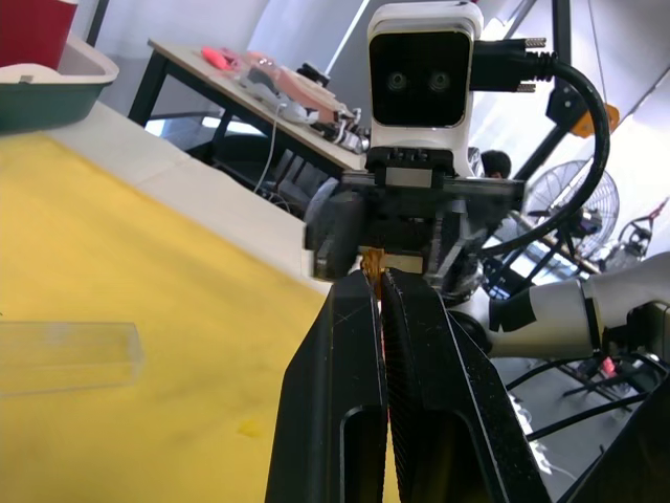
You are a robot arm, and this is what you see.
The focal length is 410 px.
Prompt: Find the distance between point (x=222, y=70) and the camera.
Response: ~131.8 centimetres

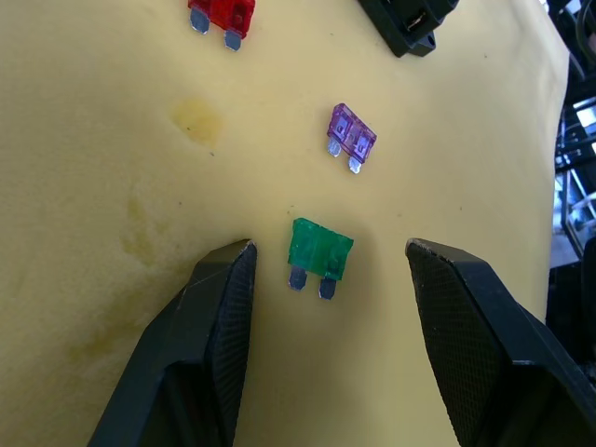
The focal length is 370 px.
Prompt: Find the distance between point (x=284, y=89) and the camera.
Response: ~10.9 centimetres

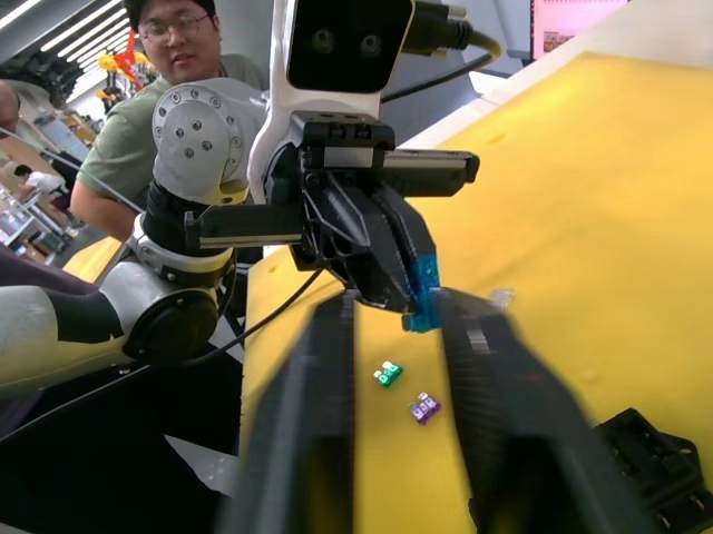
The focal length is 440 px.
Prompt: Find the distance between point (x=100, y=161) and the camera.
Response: ~89.9 centimetres

